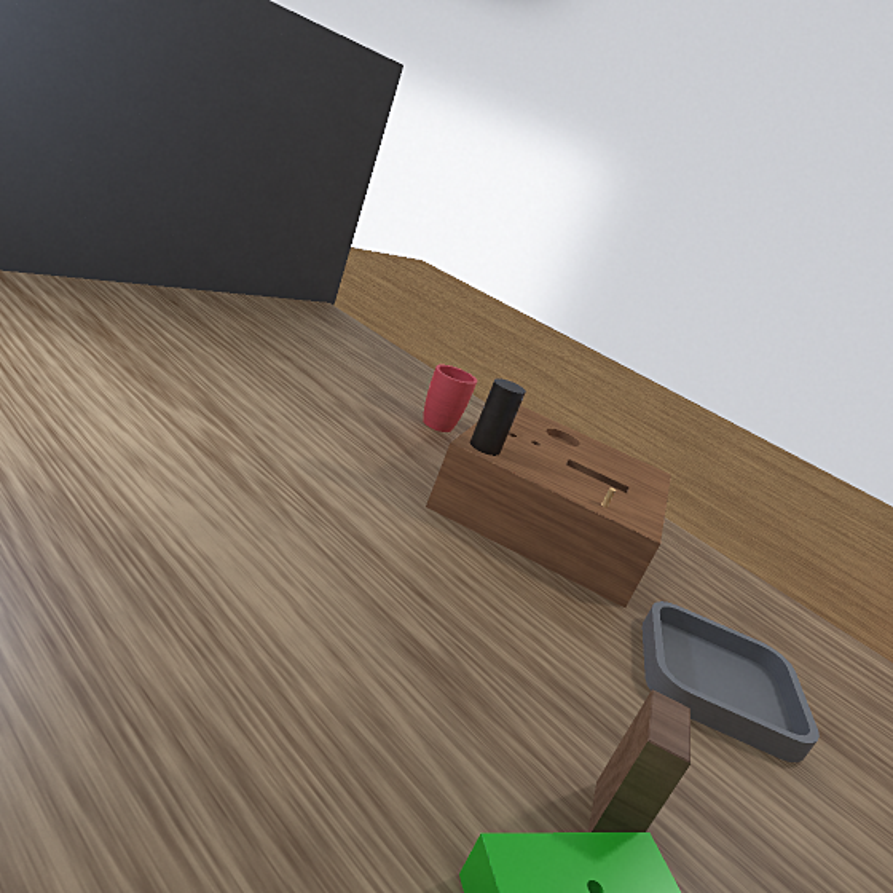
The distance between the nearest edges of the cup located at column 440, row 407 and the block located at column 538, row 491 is 4.3 cm.
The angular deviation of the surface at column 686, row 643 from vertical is 90°.
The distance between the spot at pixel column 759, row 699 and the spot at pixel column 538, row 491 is 24.2 cm.
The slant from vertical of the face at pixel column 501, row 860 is 90°.
